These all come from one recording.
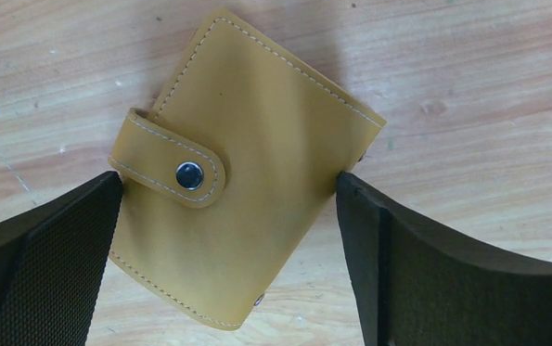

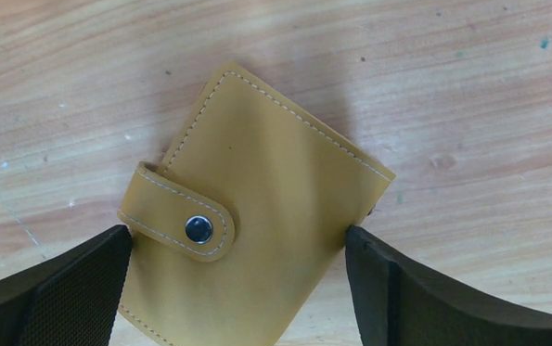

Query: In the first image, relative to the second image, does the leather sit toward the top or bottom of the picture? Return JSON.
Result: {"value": "top"}
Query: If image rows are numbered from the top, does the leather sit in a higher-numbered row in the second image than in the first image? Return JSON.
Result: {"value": "yes"}
